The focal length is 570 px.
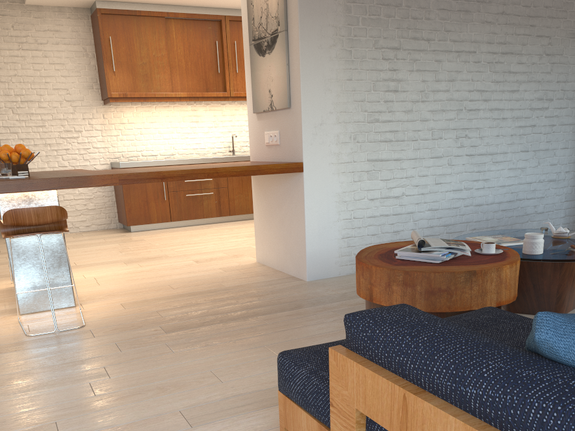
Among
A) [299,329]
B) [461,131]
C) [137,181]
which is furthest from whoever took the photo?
[461,131]

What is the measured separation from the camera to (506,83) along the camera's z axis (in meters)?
5.24

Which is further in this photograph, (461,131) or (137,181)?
(461,131)

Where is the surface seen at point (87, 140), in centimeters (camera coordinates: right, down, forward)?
(-269, -98, 794)

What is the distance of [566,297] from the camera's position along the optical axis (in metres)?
3.33

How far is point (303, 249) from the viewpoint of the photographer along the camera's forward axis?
14.8ft

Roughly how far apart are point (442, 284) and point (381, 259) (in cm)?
43

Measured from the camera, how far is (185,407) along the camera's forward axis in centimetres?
231

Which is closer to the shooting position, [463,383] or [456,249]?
[463,383]

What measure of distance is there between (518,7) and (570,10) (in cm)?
63

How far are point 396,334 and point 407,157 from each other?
3694mm

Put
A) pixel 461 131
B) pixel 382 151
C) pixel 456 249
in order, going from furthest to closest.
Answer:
pixel 461 131 → pixel 382 151 → pixel 456 249

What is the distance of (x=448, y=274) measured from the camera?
8.78 ft

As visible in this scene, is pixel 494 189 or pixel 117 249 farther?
pixel 117 249

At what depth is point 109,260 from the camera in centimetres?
575

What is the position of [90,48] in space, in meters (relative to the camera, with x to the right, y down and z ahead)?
(-2.56, -2.12, 7.89)

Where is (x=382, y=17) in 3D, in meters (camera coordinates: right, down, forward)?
(0.71, -1.45, 4.59)

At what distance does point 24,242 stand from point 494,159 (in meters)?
3.96

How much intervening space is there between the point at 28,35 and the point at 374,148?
513 centimetres

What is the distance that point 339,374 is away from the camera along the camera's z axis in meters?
1.44

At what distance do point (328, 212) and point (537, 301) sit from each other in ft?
5.72

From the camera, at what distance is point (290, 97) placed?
448cm

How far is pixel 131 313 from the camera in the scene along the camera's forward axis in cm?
380
